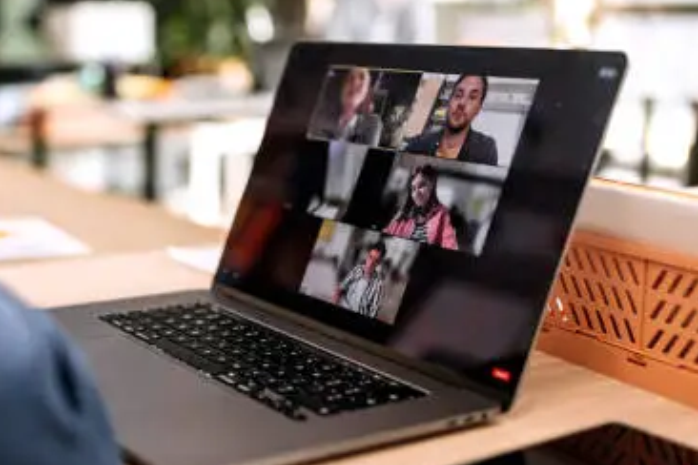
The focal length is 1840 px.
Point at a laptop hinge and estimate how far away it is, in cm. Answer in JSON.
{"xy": [338, 338], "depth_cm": 128.3}
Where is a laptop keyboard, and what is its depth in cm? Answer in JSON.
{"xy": [262, 361], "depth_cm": 124.5}
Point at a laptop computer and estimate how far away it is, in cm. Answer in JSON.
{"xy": [365, 265], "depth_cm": 128.2}
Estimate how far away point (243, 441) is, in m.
1.111
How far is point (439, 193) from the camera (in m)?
1.241
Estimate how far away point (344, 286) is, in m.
1.292
